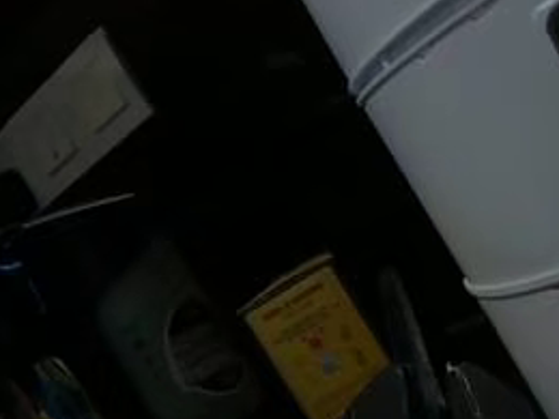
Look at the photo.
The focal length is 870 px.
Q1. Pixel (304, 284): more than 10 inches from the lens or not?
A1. Yep.

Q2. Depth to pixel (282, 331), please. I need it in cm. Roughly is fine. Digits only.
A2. 58

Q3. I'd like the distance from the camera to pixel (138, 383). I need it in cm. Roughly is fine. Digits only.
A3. 53

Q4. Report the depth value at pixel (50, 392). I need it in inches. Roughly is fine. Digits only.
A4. 20

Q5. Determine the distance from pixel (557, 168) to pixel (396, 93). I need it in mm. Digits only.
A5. 83

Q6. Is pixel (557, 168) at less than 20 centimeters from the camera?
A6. Nope.

